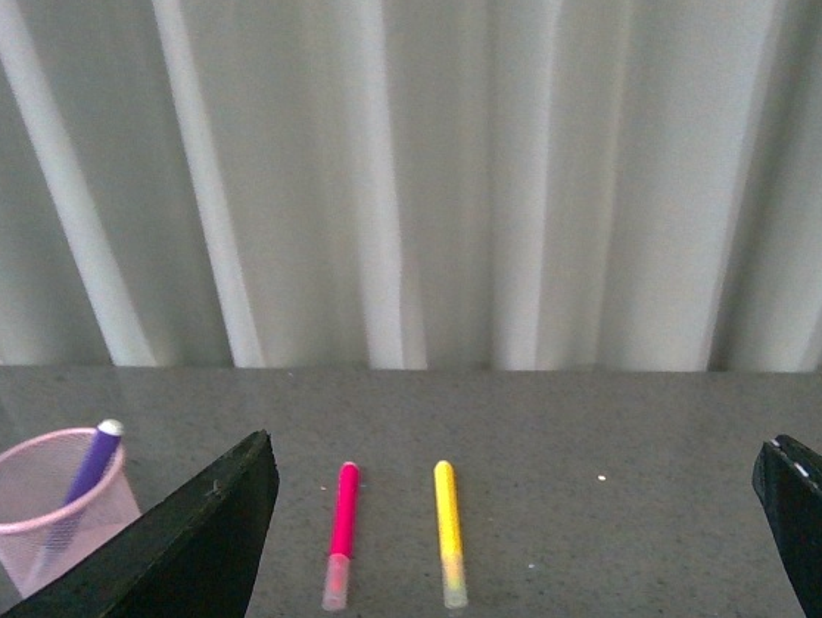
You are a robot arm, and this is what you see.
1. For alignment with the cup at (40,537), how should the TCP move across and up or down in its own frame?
26.5 cm left and 22.4 cm down
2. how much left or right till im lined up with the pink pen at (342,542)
9.9 cm left
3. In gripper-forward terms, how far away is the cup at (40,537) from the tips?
16.5 cm
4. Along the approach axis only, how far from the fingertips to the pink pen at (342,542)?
23.0 cm
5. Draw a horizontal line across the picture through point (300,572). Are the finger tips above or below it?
above
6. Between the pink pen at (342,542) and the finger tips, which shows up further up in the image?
the finger tips
